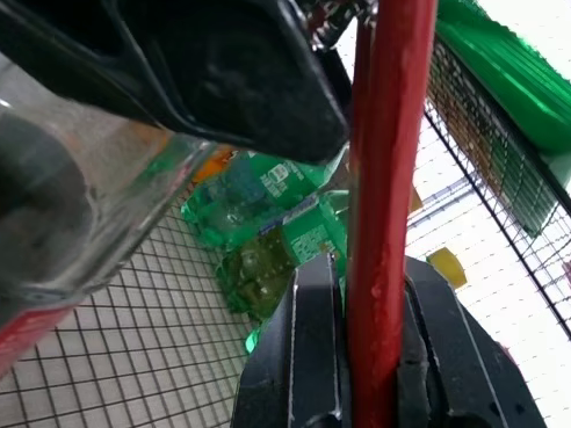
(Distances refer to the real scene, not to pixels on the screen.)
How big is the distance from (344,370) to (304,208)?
301mm

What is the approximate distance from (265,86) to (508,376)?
5.1 cm

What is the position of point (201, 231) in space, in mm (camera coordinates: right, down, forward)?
(-71, 15, 398)

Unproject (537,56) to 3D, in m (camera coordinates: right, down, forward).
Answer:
(0.103, -0.065, 0.182)

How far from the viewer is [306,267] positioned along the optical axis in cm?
8.3

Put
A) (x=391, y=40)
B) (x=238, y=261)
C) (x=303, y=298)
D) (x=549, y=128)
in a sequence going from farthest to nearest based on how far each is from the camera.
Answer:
1. (x=238, y=261)
2. (x=549, y=128)
3. (x=303, y=298)
4. (x=391, y=40)

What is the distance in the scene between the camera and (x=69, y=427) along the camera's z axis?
19.6 centimetres

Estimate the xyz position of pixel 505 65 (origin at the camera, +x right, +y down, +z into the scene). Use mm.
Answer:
(87, -59, 178)

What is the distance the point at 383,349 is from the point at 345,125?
0.031 meters

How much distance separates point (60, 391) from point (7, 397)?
2.3 centimetres

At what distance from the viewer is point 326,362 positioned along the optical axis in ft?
0.207

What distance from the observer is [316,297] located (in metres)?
0.075

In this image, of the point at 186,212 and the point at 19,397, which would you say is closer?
the point at 19,397

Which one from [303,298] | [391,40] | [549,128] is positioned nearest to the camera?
[391,40]

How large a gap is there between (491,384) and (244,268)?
325mm

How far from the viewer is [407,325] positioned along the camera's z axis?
0.069 m

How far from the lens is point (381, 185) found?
0.057 m

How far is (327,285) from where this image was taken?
7.8 cm

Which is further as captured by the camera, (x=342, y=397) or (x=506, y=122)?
(x=506, y=122)

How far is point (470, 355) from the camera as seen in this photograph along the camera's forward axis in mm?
63

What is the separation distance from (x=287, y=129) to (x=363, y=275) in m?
0.022

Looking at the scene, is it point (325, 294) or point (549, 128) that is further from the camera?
point (549, 128)

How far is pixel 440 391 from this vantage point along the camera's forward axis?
0.194 feet
